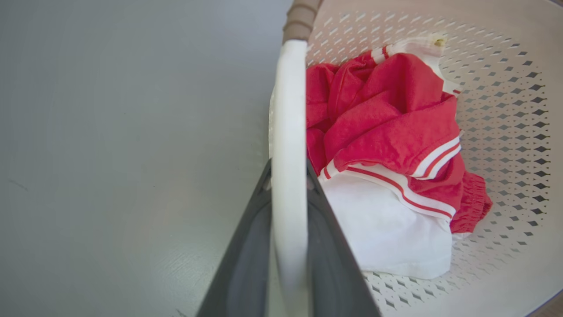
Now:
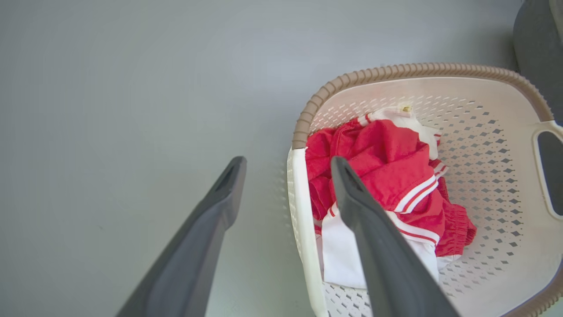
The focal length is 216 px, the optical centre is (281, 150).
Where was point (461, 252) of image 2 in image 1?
[472, 230]
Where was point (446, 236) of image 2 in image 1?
[460, 210]
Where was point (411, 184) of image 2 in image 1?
[434, 143]
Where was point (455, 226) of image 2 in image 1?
[472, 199]
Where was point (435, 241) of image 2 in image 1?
[451, 216]
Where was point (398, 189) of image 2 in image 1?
[418, 147]
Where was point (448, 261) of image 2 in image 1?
[456, 239]
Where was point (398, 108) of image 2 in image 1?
[429, 40]
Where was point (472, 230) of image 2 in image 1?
[487, 205]
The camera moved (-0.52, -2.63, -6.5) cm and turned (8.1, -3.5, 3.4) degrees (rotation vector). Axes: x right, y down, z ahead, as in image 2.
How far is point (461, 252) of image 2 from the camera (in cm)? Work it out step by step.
Same point in image 1: (472, 230)
Lens distortion: too large to triangulate
Estimated depth ≈ 24.8 cm
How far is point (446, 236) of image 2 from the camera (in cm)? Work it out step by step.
Same point in image 1: (460, 210)
Lens distortion: small
Corrected for the turn = (460, 210) rotated by (-8.1, 3.5, -3.4) degrees = (498, 236)
Parallax in x = 498 - 446 = 52 px
Pixels from centre = 498 - 281 = 217 px
Depth = (focal length * move right - pixels from centre * move ahead) / parallax = (216 * (-0.52) - 217 * (-6.5)) / 52 = (-112.32 - (-1410.5)) / 52 = 1298.18 / 52 = 25.0 cm
